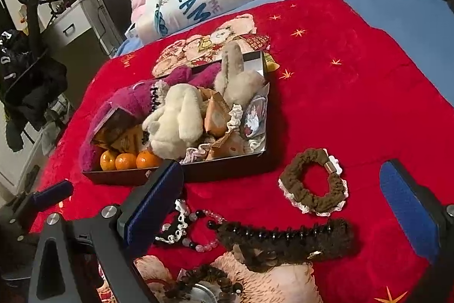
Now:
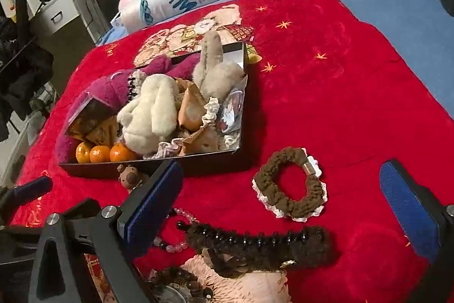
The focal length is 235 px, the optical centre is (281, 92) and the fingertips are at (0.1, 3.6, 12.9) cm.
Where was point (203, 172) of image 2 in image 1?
[231, 174]
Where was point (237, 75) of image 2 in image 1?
[258, 83]
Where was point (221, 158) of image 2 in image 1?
[247, 161]
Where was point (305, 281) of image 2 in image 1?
[330, 271]
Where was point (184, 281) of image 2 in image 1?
[214, 278]
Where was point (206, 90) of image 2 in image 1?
[230, 97]
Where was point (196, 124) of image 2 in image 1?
[221, 130]
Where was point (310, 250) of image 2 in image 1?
[335, 240]
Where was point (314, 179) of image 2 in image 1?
[335, 177]
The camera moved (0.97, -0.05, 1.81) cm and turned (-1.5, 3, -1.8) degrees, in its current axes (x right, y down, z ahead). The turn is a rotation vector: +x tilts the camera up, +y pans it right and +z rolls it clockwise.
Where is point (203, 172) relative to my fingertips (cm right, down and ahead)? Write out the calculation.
In image 1: (231, 174)
Lens distortion: too large to triangulate
Depth: about 23.1 cm
Right of the camera: about -8.3 cm
Down from the camera: about 8.5 cm
Offset = (right, down, depth) - fingertips = (-8.3, 8.5, 23.1) - (0.1, 3.6, 12.9) = (-8.4, 4.9, 10.2) cm
Between the fingers? no
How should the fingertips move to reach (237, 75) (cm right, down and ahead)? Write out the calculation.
In image 1: (258, 83)
Lens distortion: small
Without the rotation = (258, 83) rotated by (1.5, -3, 1.8) degrees = (246, 76)
Parallax in x = 246 - 237 = 9 px, too small to triangulate
Depth: about 28.2 cm
Right of the camera = (x - centre x) * depth / focal length = (237 - 281) * 28.2 / 235 = -5.3 cm
Down from the camera = (y - centre y) * depth / focal length = (75 - 92) * 28.2 / 235 = -2.0 cm
Offset = (right, down, depth) - fingertips = (-5.3, -2.0, 28.2) - (0.1, 3.6, 12.9) = (-5.4, -5.6, 15.3) cm
Between the fingers? no
